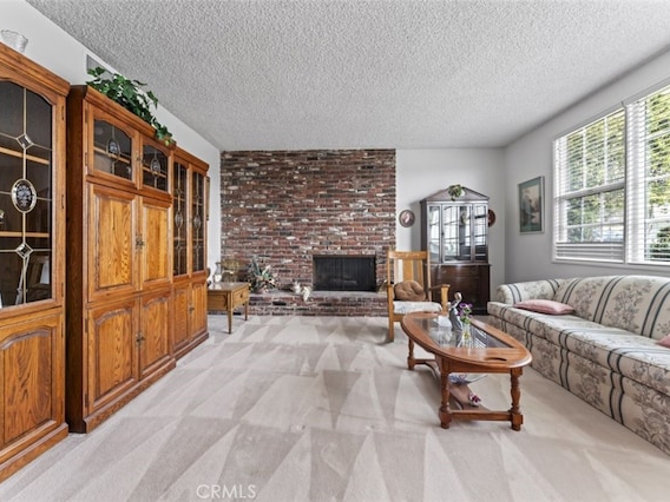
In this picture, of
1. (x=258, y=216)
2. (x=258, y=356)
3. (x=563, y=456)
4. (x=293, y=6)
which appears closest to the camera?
(x=563, y=456)

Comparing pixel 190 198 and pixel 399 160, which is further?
pixel 399 160

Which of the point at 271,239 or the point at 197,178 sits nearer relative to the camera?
the point at 197,178

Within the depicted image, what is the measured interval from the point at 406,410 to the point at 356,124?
342 cm

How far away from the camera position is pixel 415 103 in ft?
11.1

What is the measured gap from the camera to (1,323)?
139 cm

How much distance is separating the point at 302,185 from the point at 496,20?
3.48m

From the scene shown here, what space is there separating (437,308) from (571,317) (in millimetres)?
1245

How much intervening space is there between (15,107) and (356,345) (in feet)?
10.5

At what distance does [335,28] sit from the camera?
84.6 inches

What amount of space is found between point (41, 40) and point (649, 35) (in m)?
4.51

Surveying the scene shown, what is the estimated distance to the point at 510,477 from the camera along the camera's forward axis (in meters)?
1.46

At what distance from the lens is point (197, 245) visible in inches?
133

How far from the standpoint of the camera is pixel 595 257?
340cm

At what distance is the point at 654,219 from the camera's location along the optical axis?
277 centimetres

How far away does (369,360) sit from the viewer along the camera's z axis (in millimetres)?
2928

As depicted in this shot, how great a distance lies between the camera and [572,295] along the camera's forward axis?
3144mm

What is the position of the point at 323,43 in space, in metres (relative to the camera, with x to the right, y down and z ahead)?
(-0.09, -1.62, 2.30)

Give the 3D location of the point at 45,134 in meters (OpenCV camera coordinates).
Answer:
(-1.63, -0.65, 1.62)

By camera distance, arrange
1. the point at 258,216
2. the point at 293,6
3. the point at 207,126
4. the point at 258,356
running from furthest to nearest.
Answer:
the point at 258,216, the point at 207,126, the point at 258,356, the point at 293,6

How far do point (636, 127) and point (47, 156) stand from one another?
4730 millimetres

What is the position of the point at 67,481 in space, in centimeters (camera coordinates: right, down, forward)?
(-129, 111, 139)
